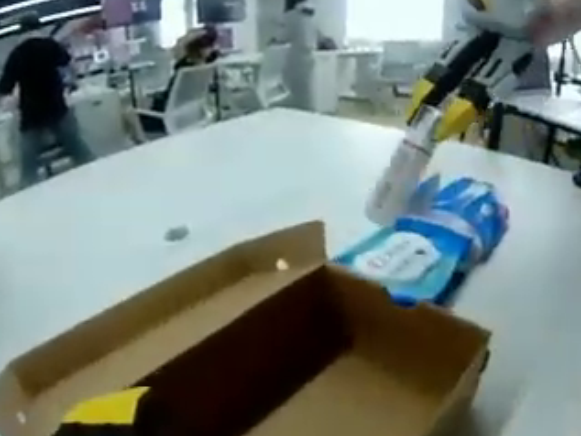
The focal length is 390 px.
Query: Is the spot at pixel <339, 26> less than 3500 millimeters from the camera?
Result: No.
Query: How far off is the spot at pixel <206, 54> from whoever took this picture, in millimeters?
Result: Around 2500 millimeters.
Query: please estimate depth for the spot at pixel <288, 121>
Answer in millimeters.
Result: Around 1153 millimeters.
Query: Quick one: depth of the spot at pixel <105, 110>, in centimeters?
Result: Around 272.7 centimeters.
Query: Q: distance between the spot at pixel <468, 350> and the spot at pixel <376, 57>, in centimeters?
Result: Around 509.0 centimeters.
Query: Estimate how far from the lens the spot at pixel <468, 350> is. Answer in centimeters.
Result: Around 24.3 centimeters.
